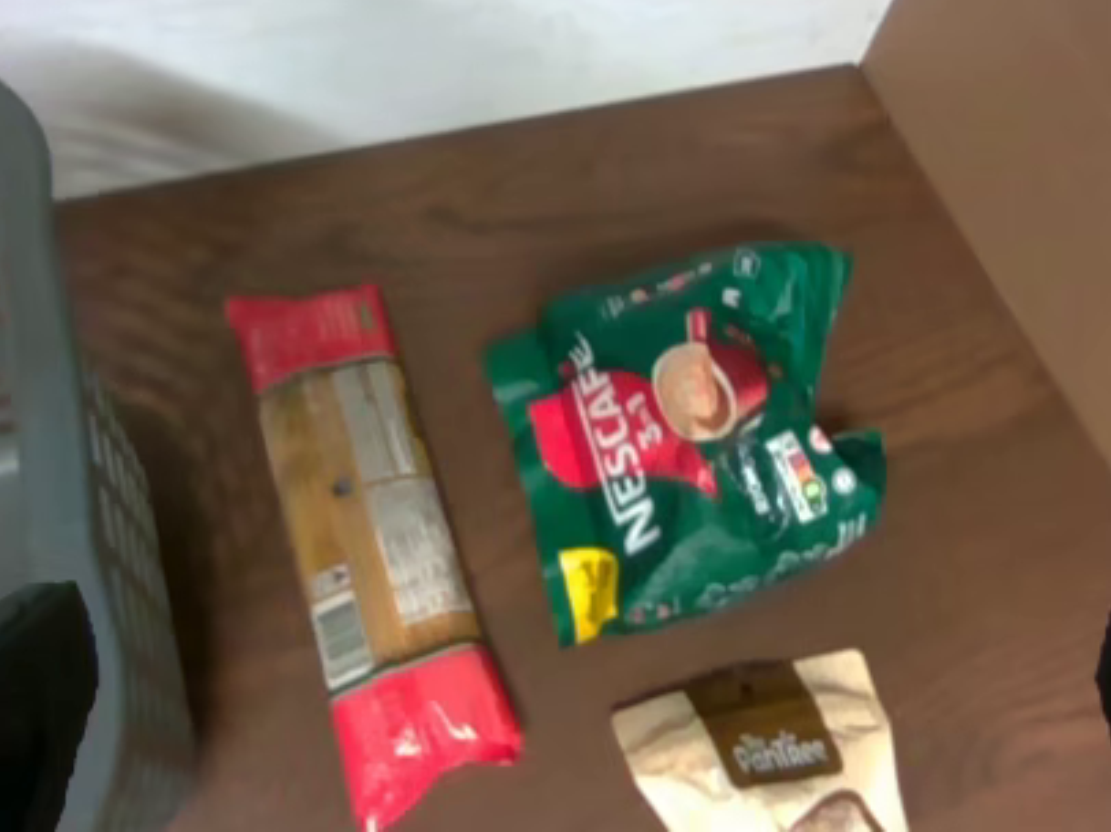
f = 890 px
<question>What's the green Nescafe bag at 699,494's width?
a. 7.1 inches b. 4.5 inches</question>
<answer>a</answer>
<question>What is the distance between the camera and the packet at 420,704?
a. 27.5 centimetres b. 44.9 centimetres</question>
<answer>b</answer>
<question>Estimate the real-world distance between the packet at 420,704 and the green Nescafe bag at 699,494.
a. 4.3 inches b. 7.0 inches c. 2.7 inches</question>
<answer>b</answer>
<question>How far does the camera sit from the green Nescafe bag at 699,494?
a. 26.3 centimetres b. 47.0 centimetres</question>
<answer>b</answer>
